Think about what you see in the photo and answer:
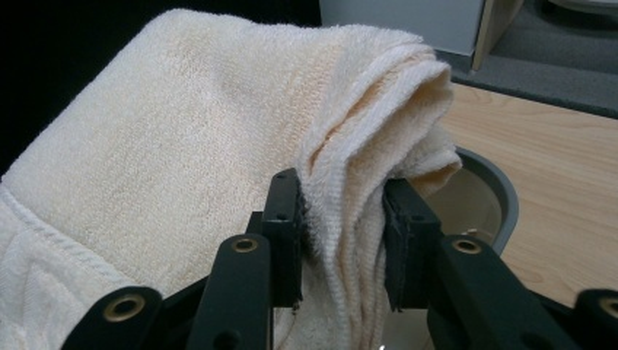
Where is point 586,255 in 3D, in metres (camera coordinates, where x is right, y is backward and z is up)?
(0.192, -0.217, -0.056)

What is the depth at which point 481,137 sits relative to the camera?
11.91 inches

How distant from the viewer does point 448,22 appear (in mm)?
1194

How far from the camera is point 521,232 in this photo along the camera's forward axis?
9.28 inches

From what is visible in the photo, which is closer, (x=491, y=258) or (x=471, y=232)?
(x=491, y=258)

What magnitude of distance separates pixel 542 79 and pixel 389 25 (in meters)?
0.611

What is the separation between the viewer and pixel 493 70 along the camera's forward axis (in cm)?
126.0

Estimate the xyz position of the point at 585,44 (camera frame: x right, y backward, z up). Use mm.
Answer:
(1099, -1251, 517)

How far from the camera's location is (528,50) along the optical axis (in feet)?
4.268

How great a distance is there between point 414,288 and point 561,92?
4.576ft

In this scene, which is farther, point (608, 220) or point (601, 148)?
point (601, 148)

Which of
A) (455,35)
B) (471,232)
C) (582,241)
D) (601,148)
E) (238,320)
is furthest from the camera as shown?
(455,35)

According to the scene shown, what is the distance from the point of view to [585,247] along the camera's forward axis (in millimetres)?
221

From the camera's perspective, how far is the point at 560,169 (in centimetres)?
26.4

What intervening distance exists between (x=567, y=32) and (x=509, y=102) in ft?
4.668

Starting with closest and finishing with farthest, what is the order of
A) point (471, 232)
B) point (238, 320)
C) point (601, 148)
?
point (238, 320) → point (471, 232) → point (601, 148)

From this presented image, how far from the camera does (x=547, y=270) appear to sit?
8.47 inches

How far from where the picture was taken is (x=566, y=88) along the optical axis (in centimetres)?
112.5

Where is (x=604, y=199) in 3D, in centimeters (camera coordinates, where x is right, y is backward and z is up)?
(22.6, -24.0, -1.9)

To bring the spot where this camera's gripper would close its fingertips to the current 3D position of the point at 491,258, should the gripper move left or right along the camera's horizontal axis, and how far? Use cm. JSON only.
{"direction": "right", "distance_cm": 2.8}

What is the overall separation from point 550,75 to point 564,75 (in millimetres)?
45

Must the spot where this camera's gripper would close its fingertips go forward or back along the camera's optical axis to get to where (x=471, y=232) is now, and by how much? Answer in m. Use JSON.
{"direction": "forward", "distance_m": 0.087}

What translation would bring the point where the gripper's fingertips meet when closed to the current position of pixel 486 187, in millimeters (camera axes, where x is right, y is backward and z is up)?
(91, -65, -1)

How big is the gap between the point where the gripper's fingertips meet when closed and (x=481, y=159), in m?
0.110

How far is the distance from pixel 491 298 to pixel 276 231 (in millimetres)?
44

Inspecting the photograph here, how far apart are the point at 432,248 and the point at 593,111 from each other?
4.399 ft
